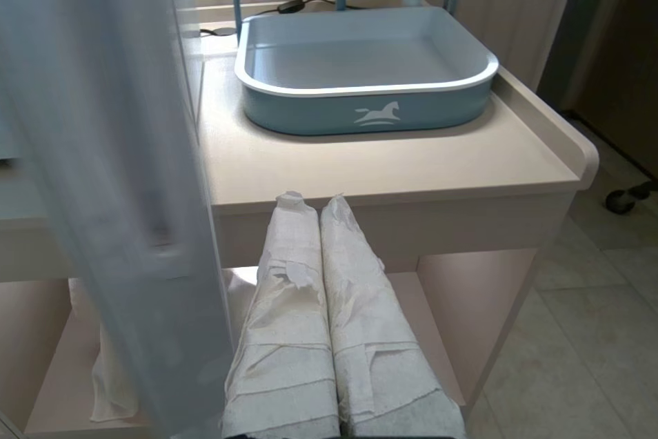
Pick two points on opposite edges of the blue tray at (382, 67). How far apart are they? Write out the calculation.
Actual size ≈ 34.0 cm
Opposite edges: (236, 75), (498, 61)
Size in the image = √((498 − 236)² + (75 − 61)²) = 262 px
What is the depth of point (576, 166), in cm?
47.7
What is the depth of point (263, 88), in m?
0.550
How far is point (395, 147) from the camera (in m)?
0.538
